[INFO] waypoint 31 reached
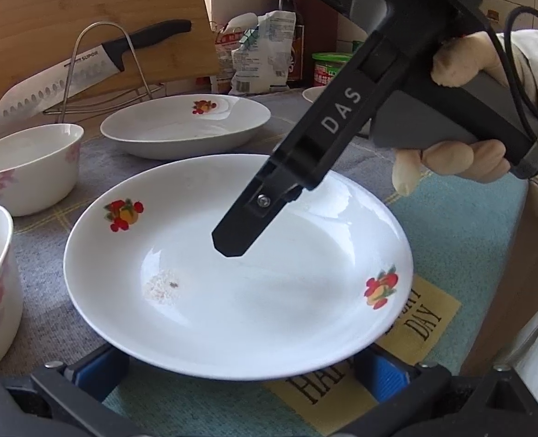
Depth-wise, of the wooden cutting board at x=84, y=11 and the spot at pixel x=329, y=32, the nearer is the wooden cutting board at x=84, y=11.
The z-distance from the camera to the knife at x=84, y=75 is 37 cm.
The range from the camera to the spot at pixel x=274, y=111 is 48 cm.
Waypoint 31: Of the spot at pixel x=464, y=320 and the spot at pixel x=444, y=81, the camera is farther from the spot at pixel x=464, y=320.
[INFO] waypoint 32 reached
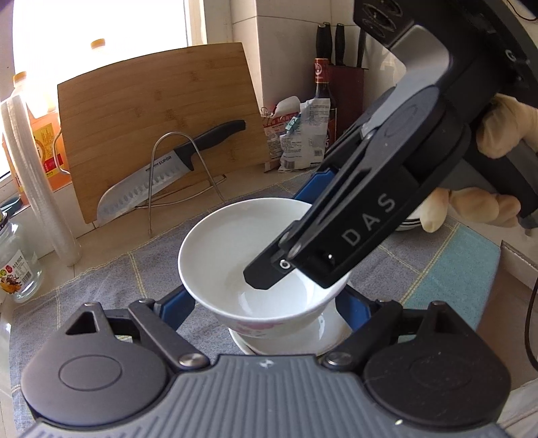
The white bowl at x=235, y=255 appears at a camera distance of 19 cm.
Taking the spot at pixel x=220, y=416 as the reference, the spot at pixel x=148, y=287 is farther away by 26 cm.
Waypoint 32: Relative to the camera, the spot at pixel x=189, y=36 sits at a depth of 48 cm.
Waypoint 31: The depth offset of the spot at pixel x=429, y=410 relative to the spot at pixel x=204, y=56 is -40 cm.
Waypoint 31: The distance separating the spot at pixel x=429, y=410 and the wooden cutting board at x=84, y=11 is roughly 52 cm.
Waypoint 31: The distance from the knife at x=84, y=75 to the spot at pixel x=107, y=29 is 8 cm.
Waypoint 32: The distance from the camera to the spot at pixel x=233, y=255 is 19 cm.
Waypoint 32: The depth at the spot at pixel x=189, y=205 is 44 cm.
